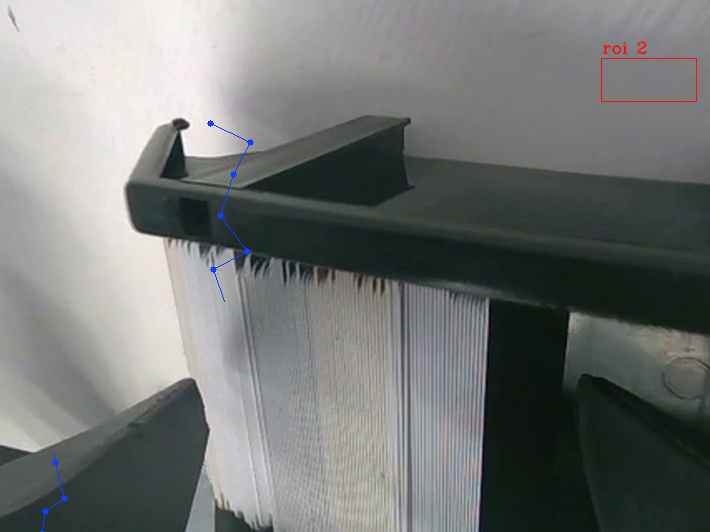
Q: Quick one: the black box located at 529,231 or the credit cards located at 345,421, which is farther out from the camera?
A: credit cards
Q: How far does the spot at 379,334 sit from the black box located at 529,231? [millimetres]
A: 49
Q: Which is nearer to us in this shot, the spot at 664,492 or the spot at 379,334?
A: spot at 664,492
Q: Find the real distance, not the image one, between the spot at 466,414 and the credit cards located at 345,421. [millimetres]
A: 30
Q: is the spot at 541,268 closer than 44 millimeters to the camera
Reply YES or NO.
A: NO
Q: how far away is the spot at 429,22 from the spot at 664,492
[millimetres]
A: 112
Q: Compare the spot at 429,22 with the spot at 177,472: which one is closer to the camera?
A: spot at 177,472
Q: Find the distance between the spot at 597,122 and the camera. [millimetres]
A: 142
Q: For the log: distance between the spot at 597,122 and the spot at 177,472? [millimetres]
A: 115
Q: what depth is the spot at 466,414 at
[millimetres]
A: 123
